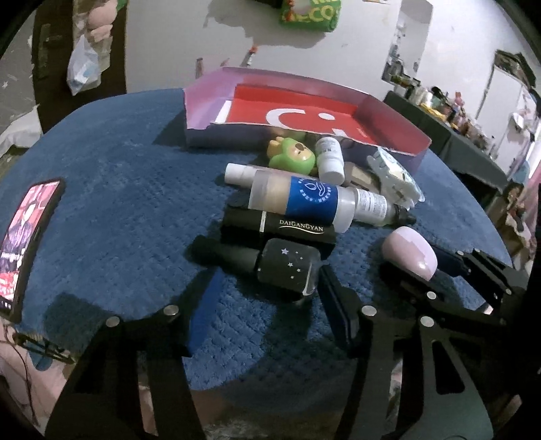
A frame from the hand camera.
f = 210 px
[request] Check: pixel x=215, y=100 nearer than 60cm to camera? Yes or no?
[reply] yes
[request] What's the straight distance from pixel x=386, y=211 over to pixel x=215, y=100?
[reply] 345mm
